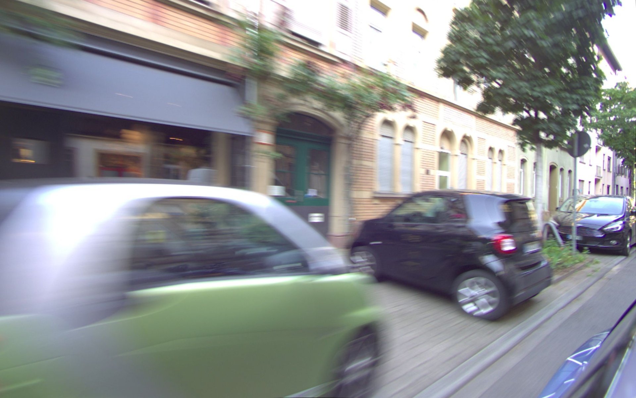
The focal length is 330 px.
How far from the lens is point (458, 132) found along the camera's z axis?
12400mm

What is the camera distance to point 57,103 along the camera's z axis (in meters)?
3.98

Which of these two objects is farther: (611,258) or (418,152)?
(418,152)

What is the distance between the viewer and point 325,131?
8.82 meters

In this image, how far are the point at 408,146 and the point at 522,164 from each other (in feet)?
31.8

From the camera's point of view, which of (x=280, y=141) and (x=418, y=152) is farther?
(x=418, y=152)

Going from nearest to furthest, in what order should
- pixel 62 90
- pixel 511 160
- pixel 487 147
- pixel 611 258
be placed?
pixel 62 90
pixel 611 258
pixel 487 147
pixel 511 160

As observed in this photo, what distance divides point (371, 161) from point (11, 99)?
7.51 m

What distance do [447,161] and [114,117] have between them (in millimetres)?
11341

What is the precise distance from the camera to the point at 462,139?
1310 cm

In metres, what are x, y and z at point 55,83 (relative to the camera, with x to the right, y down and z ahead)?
(-3.30, -1.37, 4.19)

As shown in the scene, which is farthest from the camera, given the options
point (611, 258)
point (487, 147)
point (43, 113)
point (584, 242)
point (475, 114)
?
point (487, 147)

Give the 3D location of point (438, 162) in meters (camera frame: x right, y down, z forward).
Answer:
(4.34, -1.10, 11.46)

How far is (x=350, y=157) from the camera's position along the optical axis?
8.55 meters

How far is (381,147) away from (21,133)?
805 cm

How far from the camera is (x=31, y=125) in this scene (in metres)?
5.13

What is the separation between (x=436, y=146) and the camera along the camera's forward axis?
11416mm

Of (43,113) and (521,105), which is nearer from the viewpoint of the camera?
(43,113)

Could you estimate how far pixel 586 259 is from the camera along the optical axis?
24.4ft

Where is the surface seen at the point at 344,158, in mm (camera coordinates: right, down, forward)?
(779, -913, 8383)

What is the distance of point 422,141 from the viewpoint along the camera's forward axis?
1090 cm

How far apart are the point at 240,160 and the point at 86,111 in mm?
2772

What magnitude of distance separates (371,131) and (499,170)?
31.1ft
